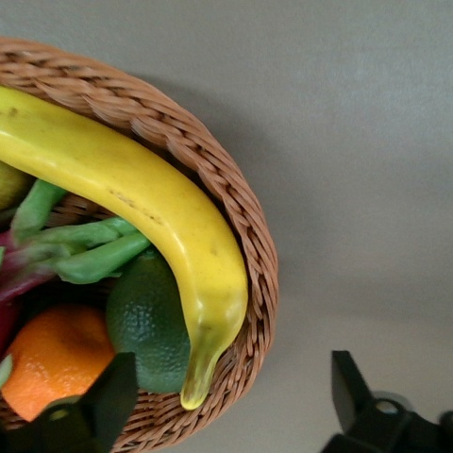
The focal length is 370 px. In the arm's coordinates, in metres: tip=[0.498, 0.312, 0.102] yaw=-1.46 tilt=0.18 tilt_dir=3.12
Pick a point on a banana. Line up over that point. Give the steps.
Banana: pixel (63, 148)
Where the gripper would land: (237, 331)
Offset right in the picture ≈ -0.083 m
Offset up in the picture ≈ 0.092 m
Picture right, in the arm's axes = (cos(yaw), sin(yaw)) = (cos(-1.46), sin(-1.46)) = (0.111, -0.994)
Picture up, in the arm's axes = (-sin(yaw), cos(yaw)) = (0.994, 0.111)
Move = offset right · picture right + offset up · picture up = -0.083 · (0.111, -0.994) + 0.092 · (0.994, 0.111) = (0.082, 0.093) m
Goal = tip + move = (0.498, 0.312) + (0.082, 0.093) = (0.580, 0.405) m
Distance to move = √(0.082² + 0.093²) = 0.124 m
Lined up before the move (within 0.02 m)? 0.124 ≥ 0.02, so no
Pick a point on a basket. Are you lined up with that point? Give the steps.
Basket: pixel (80, 84)
Where the gripper would land: (237, 331)
Offset right in the picture ≈ -0.070 m
Offset up in the picture ≈ 0.121 m
Picture right, in the arm's axes = (cos(yaw), sin(yaw)) = (cos(-1.46), sin(-1.46)) = (0.111, -0.994)
Picture up, in the arm's axes = (-sin(yaw), cos(yaw)) = (0.994, 0.111)
Move = offset right · picture right + offset up · picture up = -0.070 · (0.111, -0.994) + 0.121 · (0.994, 0.111) = (0.113, 0.083) m
Goal = tip + move = (0.498, 0.312) + (0.113, 0.083) = (0.611, 0.395) m
Distance to move = √(0.113² + 0.083²) = 0.140 m
Lined up (within 0.02 m)? 0.140 ≥ 0.02, so no
